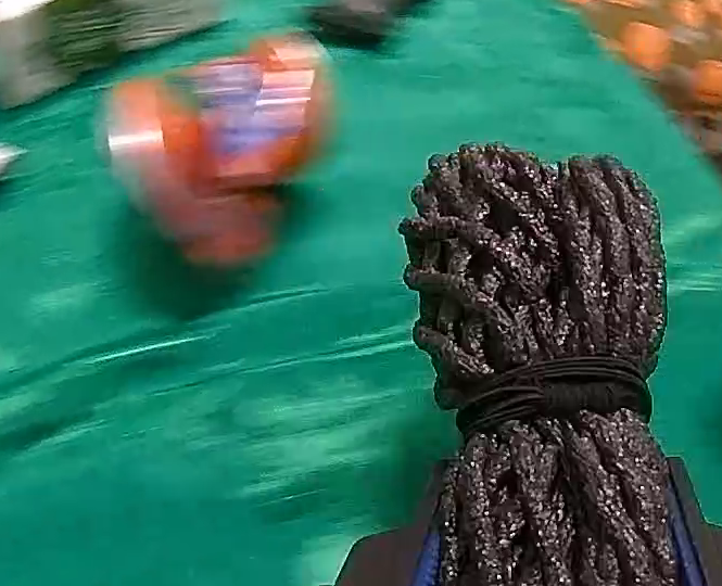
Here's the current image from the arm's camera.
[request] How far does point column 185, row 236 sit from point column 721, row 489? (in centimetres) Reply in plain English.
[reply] I get 17.5 cm.
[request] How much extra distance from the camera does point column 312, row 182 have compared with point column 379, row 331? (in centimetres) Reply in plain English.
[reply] It's 4.3 cm deeper.
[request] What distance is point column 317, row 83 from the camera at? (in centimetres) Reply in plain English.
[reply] I'd say 21.1 cm.
